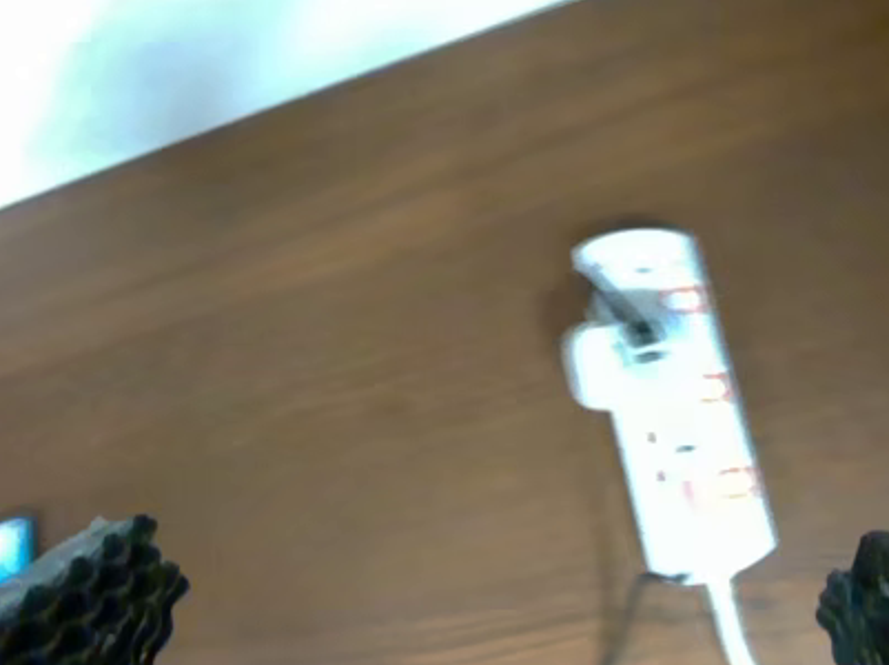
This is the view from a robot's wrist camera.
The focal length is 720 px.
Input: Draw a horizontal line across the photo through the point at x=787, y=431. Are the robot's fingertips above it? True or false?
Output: false
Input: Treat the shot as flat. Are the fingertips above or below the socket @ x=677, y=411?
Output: below
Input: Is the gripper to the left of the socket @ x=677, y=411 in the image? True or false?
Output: true
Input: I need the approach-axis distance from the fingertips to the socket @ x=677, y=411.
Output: 11 in
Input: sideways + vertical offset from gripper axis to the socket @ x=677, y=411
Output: right: 4 in / down: 6 in
